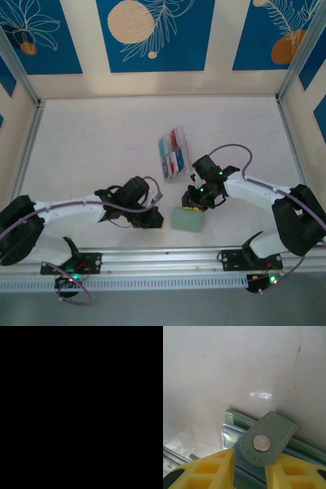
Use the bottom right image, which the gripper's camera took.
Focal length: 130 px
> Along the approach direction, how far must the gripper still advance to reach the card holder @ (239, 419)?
2.8 centimetres
